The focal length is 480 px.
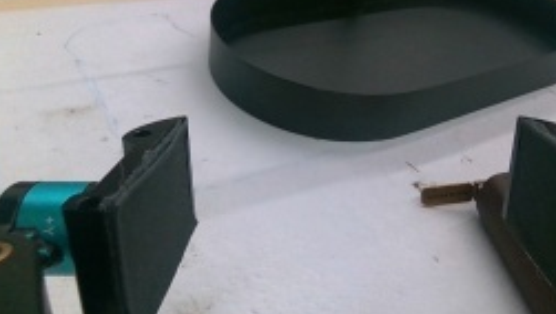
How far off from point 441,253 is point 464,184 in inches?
1.53

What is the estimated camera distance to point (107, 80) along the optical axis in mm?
276

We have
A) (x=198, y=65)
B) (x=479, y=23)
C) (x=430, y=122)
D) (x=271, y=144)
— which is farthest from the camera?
(x=479, y=23)

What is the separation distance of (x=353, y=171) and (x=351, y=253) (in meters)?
0.05

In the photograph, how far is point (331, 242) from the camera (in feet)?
0.66

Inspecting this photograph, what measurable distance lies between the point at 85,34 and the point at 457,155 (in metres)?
0.24

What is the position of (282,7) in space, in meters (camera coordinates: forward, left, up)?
(0.350, -0.004, 0.110)

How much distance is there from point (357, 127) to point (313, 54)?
0.09 meters

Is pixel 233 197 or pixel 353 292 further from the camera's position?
pixel 233 197

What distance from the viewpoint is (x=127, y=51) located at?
0.30 metres

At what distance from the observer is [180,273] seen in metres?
0.18

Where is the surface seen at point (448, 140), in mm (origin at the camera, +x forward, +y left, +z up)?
(264, -96, 9)

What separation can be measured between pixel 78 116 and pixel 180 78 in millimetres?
62

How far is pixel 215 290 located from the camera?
0.18 m

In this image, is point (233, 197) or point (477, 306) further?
point (233, 197)

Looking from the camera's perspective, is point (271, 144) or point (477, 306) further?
point (271, 144)

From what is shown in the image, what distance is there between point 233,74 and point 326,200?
0.09 m

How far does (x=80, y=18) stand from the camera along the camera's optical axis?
0.33 m

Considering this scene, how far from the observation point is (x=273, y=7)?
13.61 inches

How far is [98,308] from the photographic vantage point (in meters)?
0.08

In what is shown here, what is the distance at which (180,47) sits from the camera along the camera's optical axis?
31.4 centimetres

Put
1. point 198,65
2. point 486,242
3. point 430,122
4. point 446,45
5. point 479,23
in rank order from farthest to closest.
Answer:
point 479,23 → point 446,45 → point 198,65 → point 430,122 → point 486,242

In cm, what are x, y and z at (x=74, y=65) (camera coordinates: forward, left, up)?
(28.5, 11.8, 5.4)
